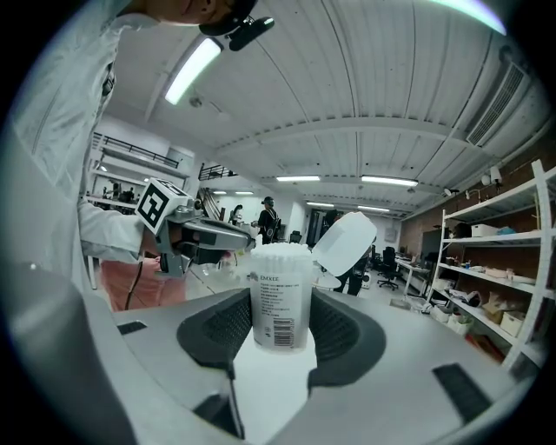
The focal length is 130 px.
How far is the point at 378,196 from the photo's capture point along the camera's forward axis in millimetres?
4239

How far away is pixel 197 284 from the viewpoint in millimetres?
1930

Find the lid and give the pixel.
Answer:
(345, 243)

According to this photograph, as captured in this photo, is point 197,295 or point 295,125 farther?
point 295,125

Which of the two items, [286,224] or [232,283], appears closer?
[232,283]

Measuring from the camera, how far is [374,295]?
8.327ft

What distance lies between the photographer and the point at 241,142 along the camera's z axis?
2.657 meters

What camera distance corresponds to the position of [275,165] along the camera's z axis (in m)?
3.770

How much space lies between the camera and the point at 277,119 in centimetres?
193.7

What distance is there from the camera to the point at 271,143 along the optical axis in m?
2.701

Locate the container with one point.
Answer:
(281,295)

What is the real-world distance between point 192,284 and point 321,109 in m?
3.491

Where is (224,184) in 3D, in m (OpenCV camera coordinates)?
(-2.731, -1.884, 5.792)

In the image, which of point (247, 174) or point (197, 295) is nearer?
point (197, 295)

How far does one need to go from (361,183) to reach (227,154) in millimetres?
3735

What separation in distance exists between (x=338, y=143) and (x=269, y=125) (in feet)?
4.502

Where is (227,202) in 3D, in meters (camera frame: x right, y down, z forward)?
(-2.734, -1.111, 6.194)

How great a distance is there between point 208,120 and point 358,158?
128.49 inches

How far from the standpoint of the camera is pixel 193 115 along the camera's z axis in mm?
1840
